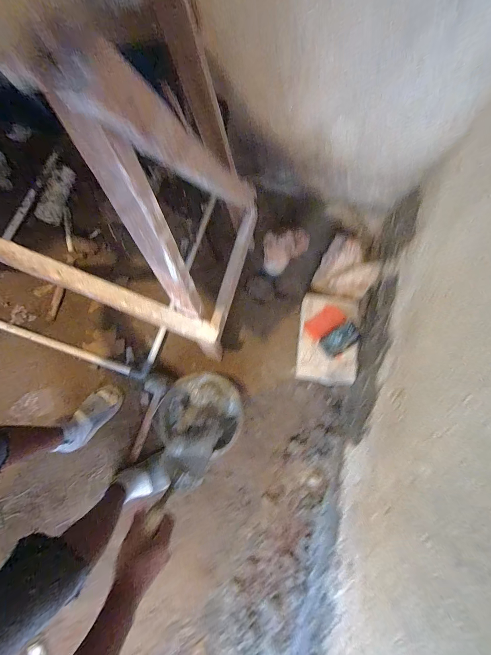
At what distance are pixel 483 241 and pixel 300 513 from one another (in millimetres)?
941

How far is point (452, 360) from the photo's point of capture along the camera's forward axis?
1.756 ft

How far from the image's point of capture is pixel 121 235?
1.189 m

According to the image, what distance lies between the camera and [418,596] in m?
0.457

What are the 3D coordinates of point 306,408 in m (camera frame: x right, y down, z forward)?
(0.222, 0.294, 0.976)

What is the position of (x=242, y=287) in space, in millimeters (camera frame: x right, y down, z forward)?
(-12, -158, 1069)

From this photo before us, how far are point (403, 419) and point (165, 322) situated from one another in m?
0.623

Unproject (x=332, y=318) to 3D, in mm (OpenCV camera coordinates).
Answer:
(312, -31, 958)

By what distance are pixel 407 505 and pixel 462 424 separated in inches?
8.48

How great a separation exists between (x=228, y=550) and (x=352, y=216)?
1.335 metres

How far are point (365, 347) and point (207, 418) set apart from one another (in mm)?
673

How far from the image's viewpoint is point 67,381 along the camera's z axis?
1016mm

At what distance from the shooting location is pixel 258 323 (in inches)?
42.28

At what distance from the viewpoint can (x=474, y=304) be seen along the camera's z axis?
526 millimetres

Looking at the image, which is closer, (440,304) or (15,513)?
(440,304)

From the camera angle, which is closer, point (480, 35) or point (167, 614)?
point (480, 35)

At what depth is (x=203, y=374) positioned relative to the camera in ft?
2.711

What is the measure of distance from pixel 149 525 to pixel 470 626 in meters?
0.480

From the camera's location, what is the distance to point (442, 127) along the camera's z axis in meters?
0.764

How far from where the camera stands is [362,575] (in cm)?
62.4

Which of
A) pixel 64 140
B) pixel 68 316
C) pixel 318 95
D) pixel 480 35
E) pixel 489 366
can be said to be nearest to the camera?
pixel 489 366

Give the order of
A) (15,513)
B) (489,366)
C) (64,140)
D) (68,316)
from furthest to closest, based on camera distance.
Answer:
(64,140) → (68,316) → (15,513) → (489,366)

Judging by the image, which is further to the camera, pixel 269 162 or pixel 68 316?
pixel 68 316
